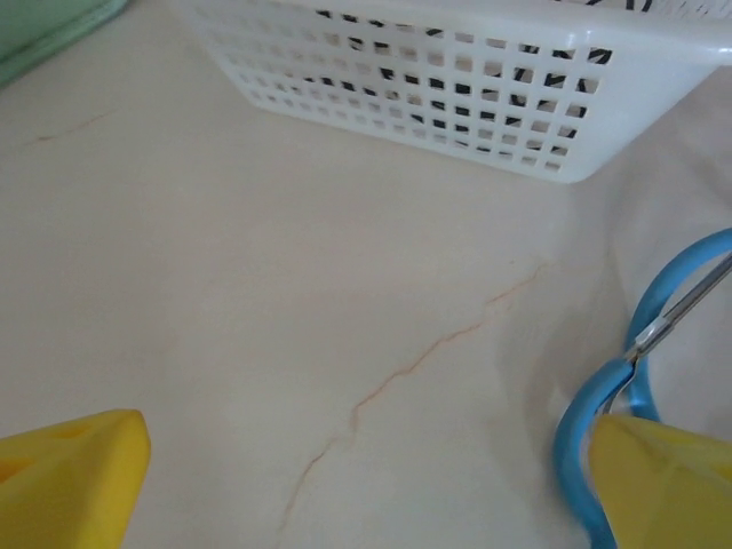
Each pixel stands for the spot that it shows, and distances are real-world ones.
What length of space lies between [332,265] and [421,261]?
4.1cm

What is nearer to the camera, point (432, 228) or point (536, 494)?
point (536, 494)

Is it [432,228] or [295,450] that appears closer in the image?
[295,450]

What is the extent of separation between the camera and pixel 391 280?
203 mm

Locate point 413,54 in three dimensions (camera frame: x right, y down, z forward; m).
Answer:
(0.018, -0.079, 0.161)

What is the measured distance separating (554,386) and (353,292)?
0.090 metres

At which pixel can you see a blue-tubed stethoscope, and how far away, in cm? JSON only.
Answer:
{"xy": [569, 439], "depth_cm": 15.6}

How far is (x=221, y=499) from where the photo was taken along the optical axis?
165 millimetres

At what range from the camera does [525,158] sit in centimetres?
20.7

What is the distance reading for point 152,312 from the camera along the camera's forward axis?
0.678 feet

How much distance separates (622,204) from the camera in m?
0.211

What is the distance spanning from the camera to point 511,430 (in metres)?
0.167

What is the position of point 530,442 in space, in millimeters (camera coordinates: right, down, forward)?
(61, 62, 165)

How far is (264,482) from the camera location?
6.57 inches

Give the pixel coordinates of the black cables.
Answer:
(458, 93)

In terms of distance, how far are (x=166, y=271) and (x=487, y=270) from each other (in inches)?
5.97

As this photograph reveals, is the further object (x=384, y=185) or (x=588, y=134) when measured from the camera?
(x=384, y=185)

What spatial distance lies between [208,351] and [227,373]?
1.4 centimetres

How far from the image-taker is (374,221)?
0.219 metres
